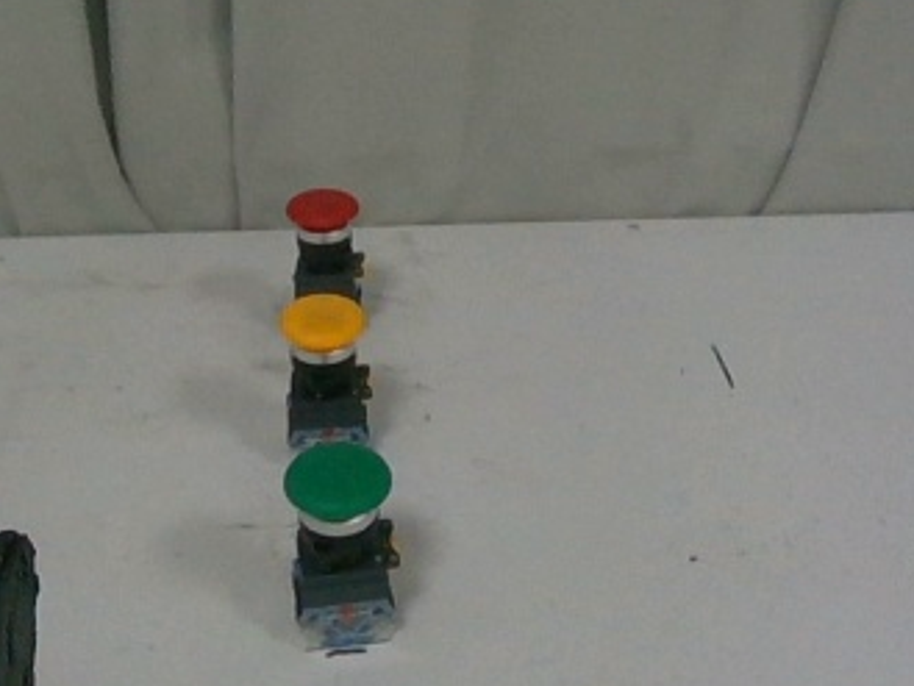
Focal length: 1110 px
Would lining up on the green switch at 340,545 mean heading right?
no
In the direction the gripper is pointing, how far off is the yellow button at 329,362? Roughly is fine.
13 inches
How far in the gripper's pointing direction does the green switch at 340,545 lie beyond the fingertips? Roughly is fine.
9 inches
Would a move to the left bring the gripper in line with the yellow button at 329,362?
yes
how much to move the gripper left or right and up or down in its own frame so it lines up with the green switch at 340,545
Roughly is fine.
1 inch left, then 8 inches down
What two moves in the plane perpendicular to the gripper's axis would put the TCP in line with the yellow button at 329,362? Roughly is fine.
1 inch to the left and 8 inches down
